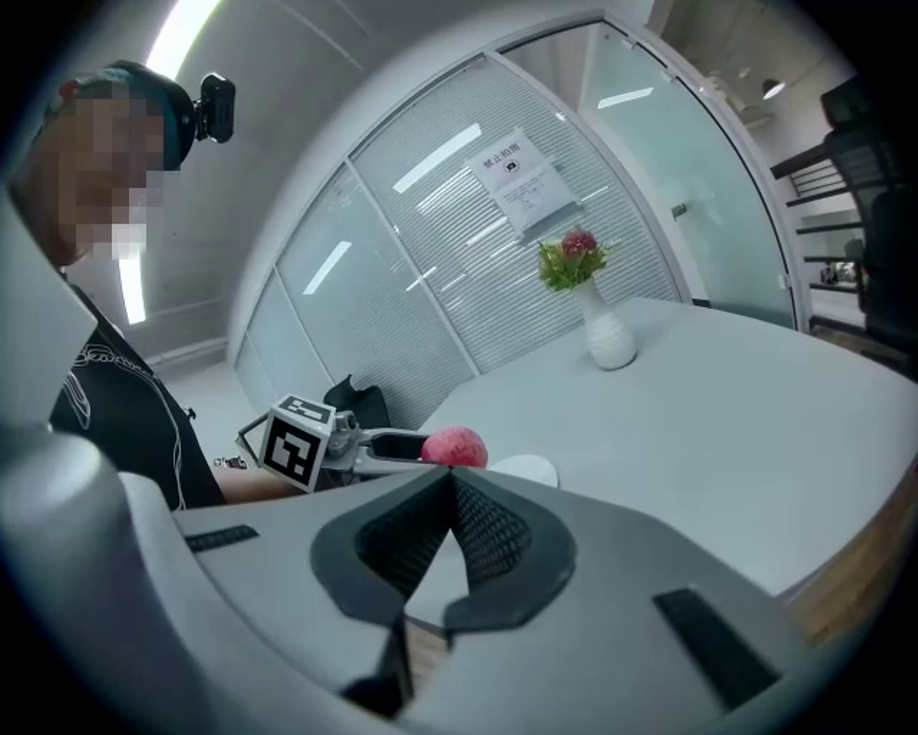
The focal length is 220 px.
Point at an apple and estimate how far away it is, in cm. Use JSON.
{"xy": [452, 447], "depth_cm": 22.3}
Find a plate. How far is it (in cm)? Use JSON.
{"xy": [532, 468], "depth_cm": 30.4}
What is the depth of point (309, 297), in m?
1.442
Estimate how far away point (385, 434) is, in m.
0.262
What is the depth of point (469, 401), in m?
0.856
